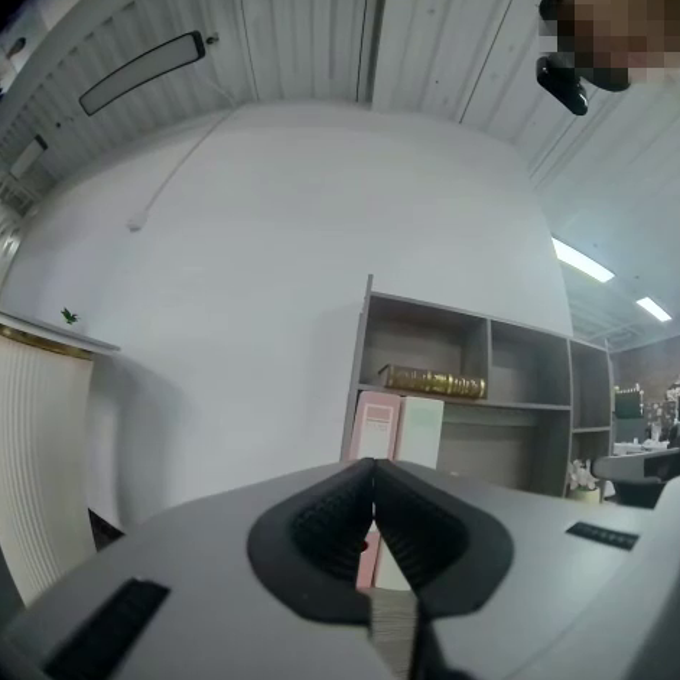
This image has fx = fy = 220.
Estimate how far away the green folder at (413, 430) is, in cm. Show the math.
Actual span ≈ 6.3 cm
Edge pixels: (398, 428), (440, 434)
Span in the image = √((440 − 398)² + (434 − 428)²) = 42 px
Depth = focal length × actual span / span in the image = 220 × 6.3 / 42 = 33.0 cm
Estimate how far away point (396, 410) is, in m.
0.31
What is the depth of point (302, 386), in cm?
56.8
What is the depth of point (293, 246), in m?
0.65
